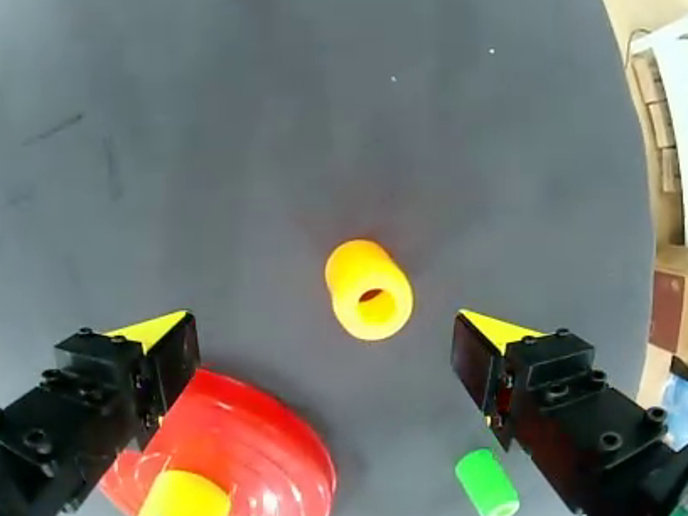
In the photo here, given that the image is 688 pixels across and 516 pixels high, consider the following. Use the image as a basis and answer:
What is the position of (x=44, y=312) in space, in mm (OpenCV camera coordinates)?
(-187, 46, 166)

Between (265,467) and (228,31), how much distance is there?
22.4 centimetres

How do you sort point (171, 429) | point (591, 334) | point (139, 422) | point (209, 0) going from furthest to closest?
point (591, 334), point (171, 429), point (209, 0), point (139, 422)

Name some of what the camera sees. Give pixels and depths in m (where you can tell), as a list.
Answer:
- green cylinder (488, 484)
- orange cylinder (370, 289): 0.123 m

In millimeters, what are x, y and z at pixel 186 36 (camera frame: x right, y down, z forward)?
(-80, -108, 140)

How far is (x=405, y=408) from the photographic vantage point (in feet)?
0.613

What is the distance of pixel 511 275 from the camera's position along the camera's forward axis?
17.4 cm

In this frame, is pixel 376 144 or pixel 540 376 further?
pixel 376 144

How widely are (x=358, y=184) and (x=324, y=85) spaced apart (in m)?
0.049

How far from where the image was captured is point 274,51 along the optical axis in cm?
14.5

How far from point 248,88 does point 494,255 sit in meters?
0.147

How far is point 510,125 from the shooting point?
0.158 meters

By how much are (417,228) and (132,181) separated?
144mm

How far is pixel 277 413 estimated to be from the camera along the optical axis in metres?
0.178

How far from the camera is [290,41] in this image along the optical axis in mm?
145

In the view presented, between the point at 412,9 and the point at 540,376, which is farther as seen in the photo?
the point at 412,9

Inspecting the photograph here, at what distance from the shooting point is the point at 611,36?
147mm

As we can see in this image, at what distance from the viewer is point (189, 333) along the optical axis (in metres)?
0.106
